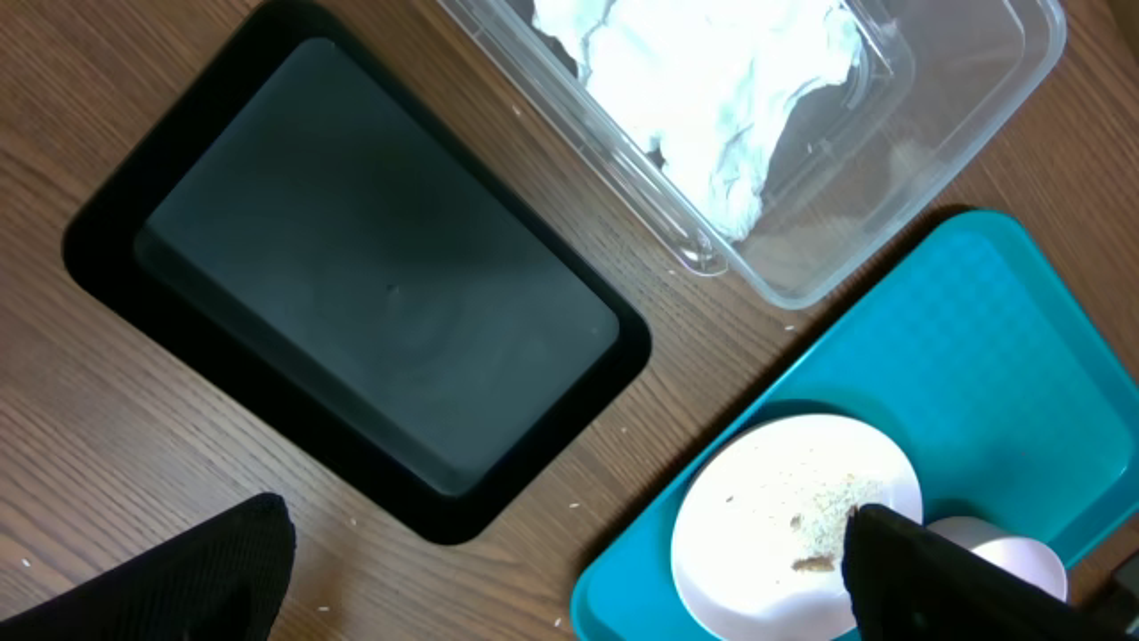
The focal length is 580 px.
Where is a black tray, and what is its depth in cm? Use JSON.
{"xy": [358, 303], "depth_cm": 34.6}
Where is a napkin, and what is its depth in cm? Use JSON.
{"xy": [712, 73], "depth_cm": 33.3}
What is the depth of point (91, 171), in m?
0.309
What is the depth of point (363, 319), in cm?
34.9
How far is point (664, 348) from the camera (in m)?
0.382
